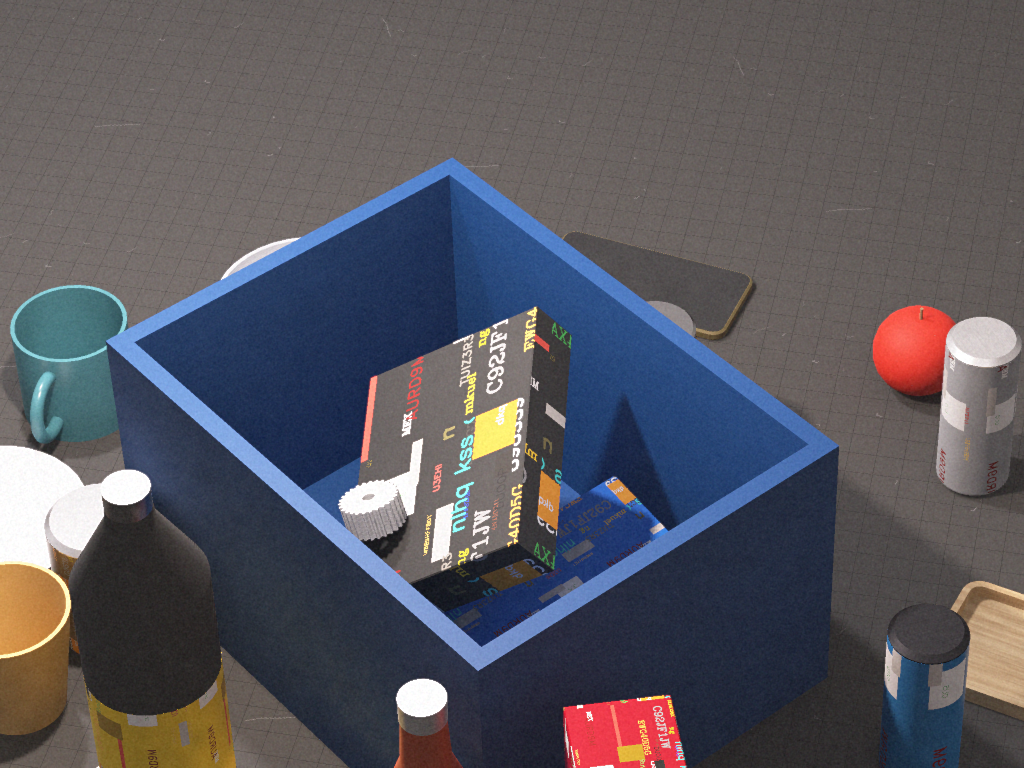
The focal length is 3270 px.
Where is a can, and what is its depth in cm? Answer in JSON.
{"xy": [924, 688], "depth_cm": 210.5}
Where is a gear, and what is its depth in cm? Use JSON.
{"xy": [373, 510], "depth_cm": 214.0}
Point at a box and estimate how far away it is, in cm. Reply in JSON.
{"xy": [473, 458], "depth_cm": 215.4}
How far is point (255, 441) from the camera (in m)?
2.34
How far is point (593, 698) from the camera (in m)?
2.08
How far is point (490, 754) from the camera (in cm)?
203.1
